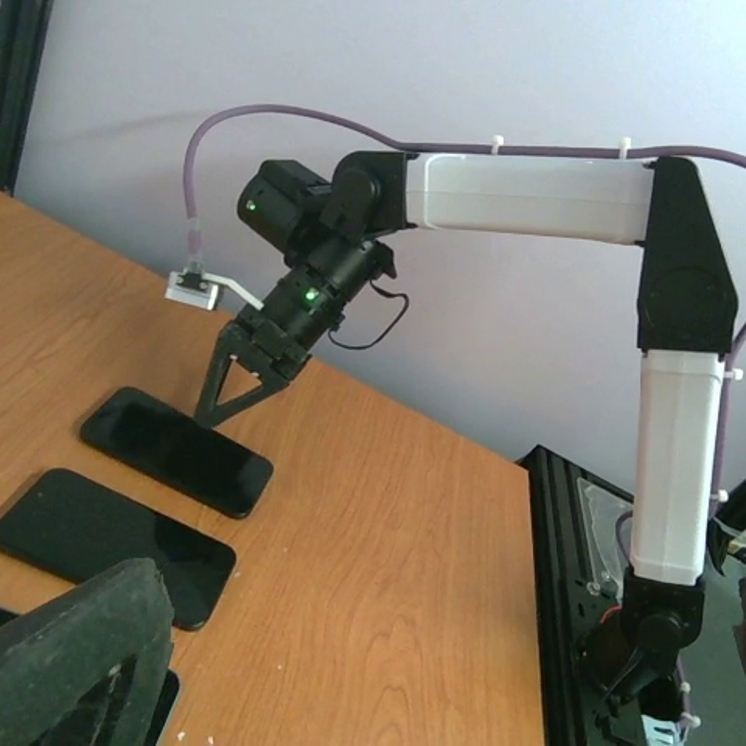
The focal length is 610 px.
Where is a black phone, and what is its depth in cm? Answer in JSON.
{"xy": [134, 428], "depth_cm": 49.3}
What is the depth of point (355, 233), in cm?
47.7
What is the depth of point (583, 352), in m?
0.752
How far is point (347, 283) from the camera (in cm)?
50.7
